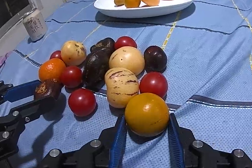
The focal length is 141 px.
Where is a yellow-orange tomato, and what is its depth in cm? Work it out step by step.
Position in the image: (147, 114)
Edges: (124, 115), (169, 115)
Span in pixels = 169 − 124 = 45 px
True span ≈ 3.6 cm
Depth = focal length × true span / span in pixels = 141 × 3.6 / 45 = 11.3 cm
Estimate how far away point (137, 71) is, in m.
0.160
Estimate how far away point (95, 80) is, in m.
0.155
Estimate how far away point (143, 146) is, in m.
0.114
